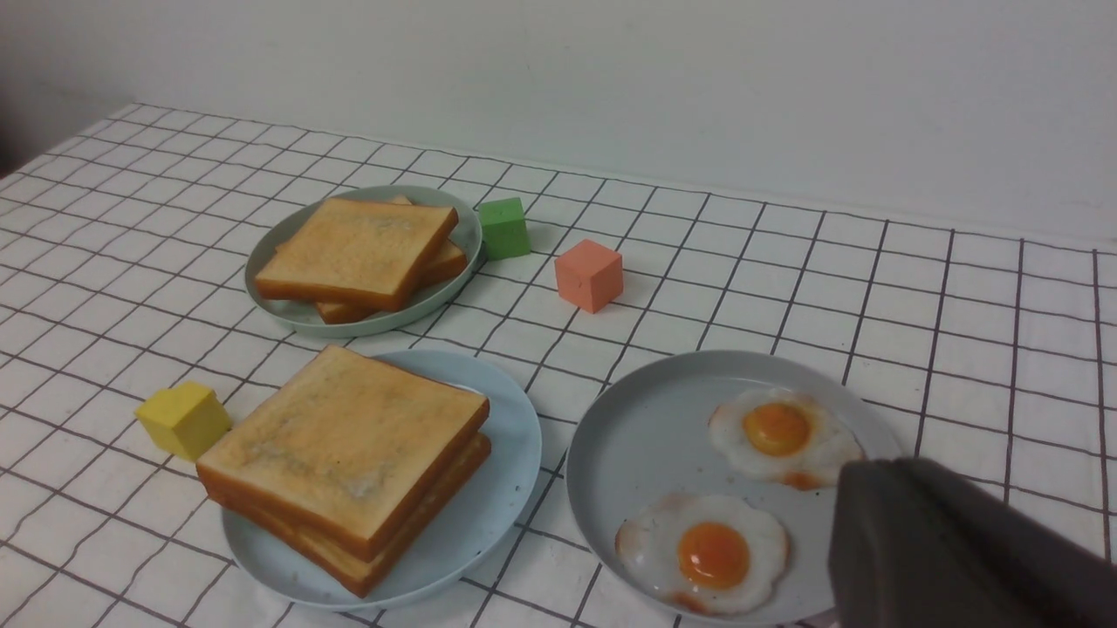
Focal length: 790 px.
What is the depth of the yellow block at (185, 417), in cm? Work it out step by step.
Actual span ≈ 5.3 cm
Endpoints: (155, 444), (214, 393)
Apparent span = √((214 − 155)² + (444 − 393)²) = 78 px
Distance = focal length × actual span ÷ apparent span = 790 × 5.3 ÷ 78 = 53.7 cm
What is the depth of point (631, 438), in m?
0.494
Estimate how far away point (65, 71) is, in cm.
99.7
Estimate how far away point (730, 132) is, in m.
0.659
